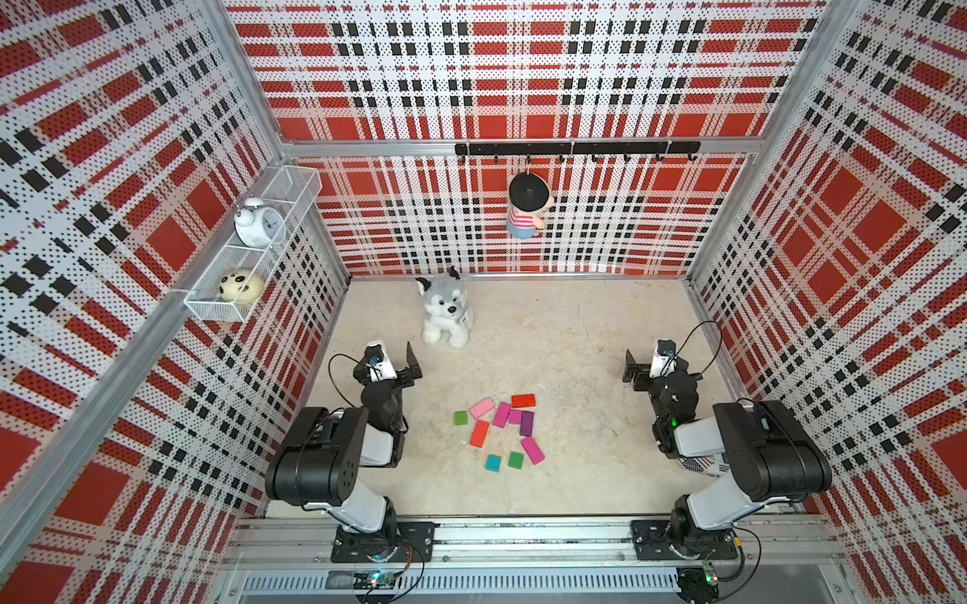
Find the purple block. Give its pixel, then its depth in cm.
(526, 426), 91.3 cm
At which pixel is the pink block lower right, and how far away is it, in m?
(531, 446), 0.877 m
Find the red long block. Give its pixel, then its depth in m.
(481, 429), 0.899 m
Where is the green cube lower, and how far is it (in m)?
(515, 460), 0.857 m
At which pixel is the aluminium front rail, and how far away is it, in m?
(557, 561), 0.746 m
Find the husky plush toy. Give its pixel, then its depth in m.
(449, 314), 0.946 m
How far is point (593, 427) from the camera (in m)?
0.917
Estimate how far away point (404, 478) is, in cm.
83.9
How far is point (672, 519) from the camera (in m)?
0.690
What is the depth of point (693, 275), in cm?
124.7
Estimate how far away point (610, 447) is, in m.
0.880
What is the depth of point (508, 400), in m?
0.958
